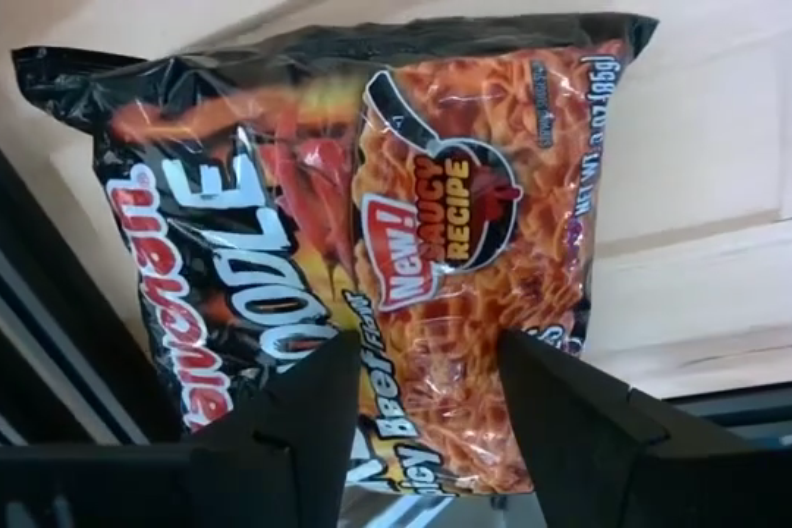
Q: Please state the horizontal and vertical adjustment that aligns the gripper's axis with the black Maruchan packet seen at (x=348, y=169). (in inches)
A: 0.7 inches left, 1.7 inches up.
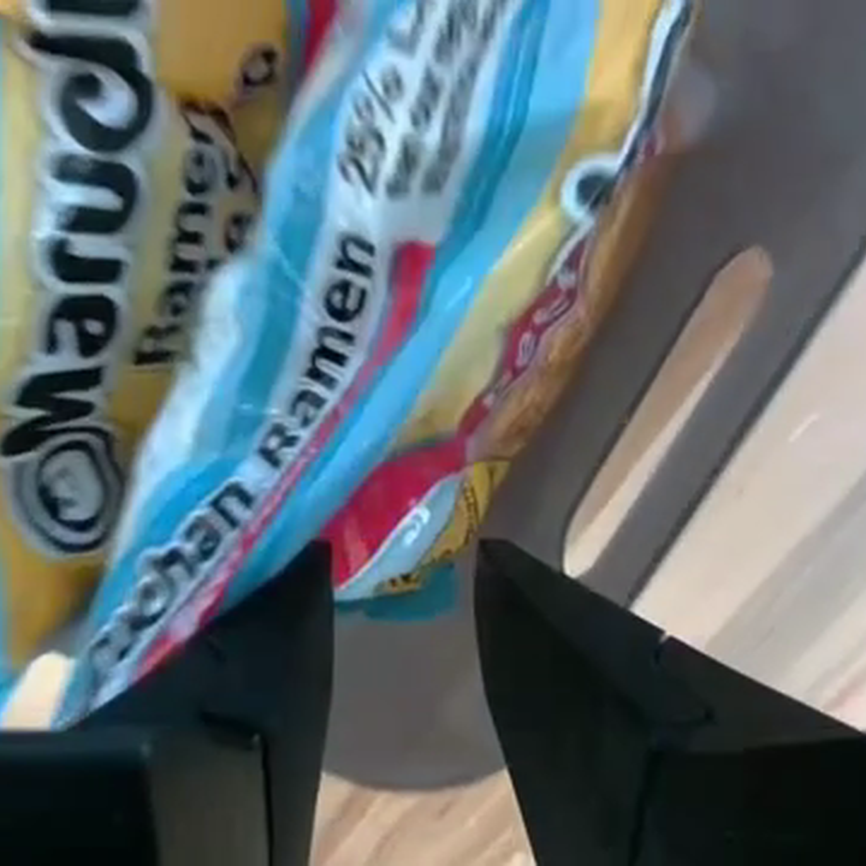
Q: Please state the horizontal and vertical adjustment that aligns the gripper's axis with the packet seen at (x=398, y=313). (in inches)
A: 0.1 inches left, 1.6 inches up.
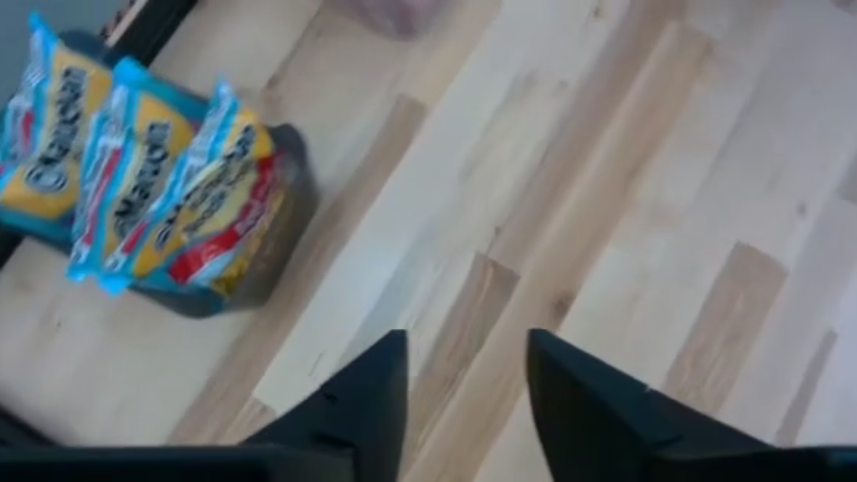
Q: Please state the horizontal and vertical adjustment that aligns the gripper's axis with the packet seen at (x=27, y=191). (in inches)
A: 10.1 inches left, 0.0 inches up.
